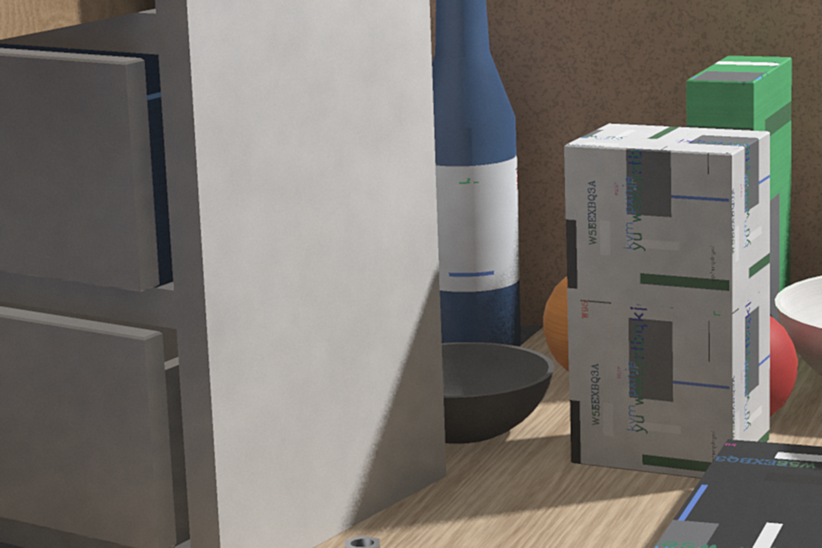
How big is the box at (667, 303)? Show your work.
Actual span ~ 17.3 cm
Opposite edges: (667, 127), (667, 473)
Span in the image = 473 - 127 = 346 px
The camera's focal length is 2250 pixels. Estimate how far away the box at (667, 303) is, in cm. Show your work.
Distance from the camera = focal length * actual span / span in the image = 2250 * 17.3 / 346 = 112.5 cm
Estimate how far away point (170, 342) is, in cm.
120.3
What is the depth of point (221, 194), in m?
0.96
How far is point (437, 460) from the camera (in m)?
1.12
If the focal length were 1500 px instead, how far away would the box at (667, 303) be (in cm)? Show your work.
Distance from the camera = focal length * actual span / span in the image = 1500 * 17.3 / 346 = 75.0 cm
